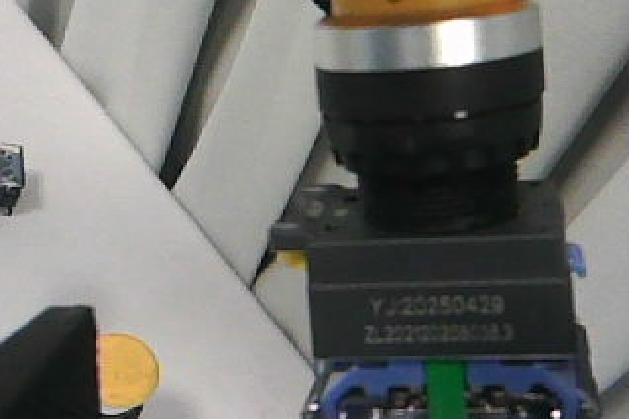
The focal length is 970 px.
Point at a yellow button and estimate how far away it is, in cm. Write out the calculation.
Location: (128, 362)
Endpoints: (128, 335), (128, 408)
Size in the image = 408 - 335 = 73 px
True size ≈ 3.4 cm
Depth = focal length × true size / size in the image = 970 × 3.4 / 73 = 45.2 cm
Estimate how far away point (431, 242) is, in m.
0.109
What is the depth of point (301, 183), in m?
0.576
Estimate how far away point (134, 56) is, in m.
0.633
